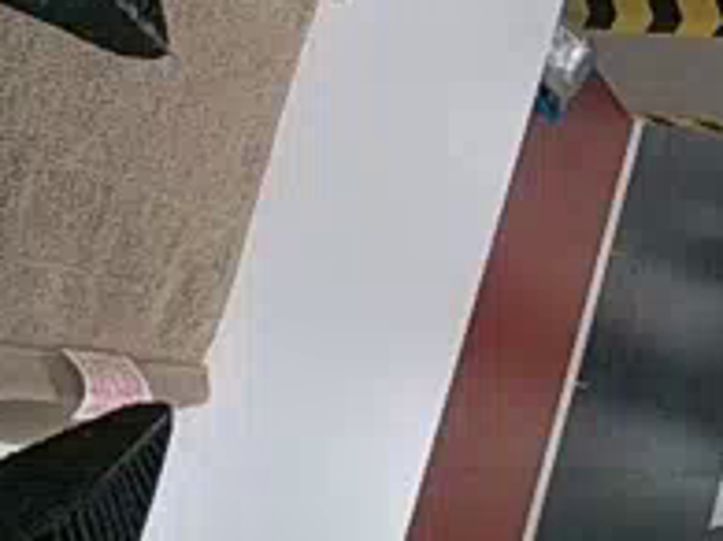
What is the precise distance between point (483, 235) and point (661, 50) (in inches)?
79.23

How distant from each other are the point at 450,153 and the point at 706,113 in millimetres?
2424

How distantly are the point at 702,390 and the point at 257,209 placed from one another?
16.658 ft

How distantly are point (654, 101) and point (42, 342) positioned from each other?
2644 mm

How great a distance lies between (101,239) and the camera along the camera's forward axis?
0.264 metres

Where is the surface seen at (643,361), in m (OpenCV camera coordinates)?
(1.314, 0.424, 3.632)

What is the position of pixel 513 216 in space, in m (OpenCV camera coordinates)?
(0.438, -0.154, 2.263)

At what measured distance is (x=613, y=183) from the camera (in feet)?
9.421

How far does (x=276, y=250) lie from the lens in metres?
0.340

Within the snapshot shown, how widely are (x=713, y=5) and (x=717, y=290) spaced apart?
3095mm

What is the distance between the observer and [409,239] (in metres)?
0.414

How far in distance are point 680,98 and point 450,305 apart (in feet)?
7.679

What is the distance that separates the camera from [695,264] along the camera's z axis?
4094mm

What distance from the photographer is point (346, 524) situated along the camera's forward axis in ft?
1.375

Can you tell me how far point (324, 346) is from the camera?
0.378m

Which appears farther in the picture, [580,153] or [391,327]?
[580,153]

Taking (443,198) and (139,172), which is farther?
(443,198)

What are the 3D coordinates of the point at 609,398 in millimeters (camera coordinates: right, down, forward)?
(1049, 539, 3309)

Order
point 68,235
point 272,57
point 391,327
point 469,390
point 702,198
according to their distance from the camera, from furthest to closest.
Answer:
point 702,198
point 469,390
point 391,327
point 272,57
point 68,235

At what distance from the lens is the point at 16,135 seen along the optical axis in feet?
0.773

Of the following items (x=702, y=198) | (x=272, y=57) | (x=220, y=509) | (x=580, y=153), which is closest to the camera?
(x=272, y=57)

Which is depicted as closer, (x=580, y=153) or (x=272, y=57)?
(x=272, y=57)

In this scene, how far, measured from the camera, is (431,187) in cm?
41.9
